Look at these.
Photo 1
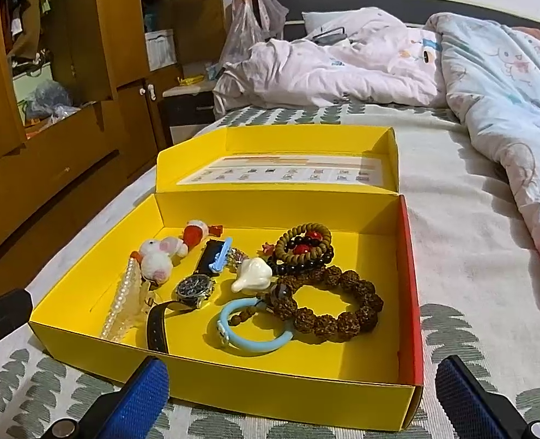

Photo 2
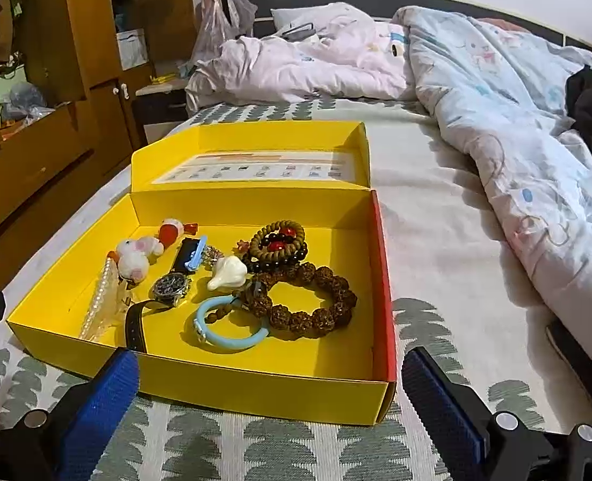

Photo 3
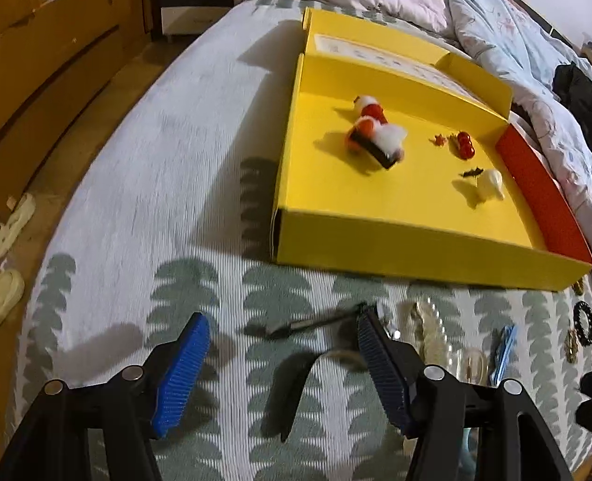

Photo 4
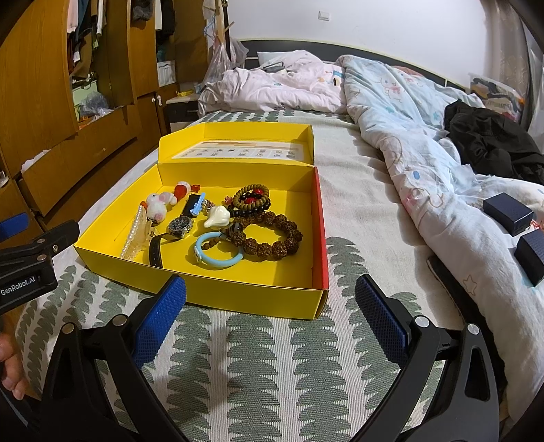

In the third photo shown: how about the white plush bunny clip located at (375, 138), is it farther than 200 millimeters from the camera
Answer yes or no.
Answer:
yes
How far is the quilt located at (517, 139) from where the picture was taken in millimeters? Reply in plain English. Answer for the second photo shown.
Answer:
Along the camera's viewing axis, the quilt located at (517, 139) is 424 millimeters out.
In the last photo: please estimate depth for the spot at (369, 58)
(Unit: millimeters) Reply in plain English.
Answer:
The spot at (369, 58) lies at roughly 1136 millimeters from the camera.
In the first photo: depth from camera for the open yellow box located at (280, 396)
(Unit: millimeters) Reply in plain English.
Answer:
The distance from the camera to the open yellow box located at (280, 396) comes out to 181 millimeters.
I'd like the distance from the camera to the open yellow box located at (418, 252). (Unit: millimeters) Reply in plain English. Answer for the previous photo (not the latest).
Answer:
The depth of the open yellow box located at (418, 252) is 172 millimeters.
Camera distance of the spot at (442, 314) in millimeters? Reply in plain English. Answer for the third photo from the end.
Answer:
From where the picture was taken, the spot at (442, 314) is about 279 millimeters away.
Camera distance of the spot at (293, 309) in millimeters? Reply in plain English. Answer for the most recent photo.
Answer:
From the lens, the spot at (293, 309) is about 186 millimeters away.
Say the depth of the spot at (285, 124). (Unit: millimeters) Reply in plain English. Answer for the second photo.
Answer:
The estimated depth of the spot at (285, 124) from the camera is 605 millimeters.
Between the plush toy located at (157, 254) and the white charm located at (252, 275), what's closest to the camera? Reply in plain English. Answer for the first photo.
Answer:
Weighing the plush toy located at (157, 254) against the white charm located at (252, 275) for camera distance, the nearer is the white charm.
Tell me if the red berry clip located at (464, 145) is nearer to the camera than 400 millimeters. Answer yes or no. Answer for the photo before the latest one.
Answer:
yes
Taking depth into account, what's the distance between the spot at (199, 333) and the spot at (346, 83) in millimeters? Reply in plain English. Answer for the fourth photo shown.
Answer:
Measured point to point, the spot at (199, 333) and the spot at (346, 83) are 1118 millimeters apart.
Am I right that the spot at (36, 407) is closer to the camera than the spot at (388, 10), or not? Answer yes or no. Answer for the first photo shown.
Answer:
yes
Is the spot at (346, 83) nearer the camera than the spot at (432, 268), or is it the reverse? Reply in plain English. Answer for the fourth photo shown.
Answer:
Of the spot at (346, 83) and the spot at (432, 268), the lower depth value goes to the spot at (432, 268).
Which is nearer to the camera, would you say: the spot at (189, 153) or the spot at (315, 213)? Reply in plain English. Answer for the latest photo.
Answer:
For the spot at (189, 153) versus the spot at (315, 213), closer to the camera is the spot at (315, 213).
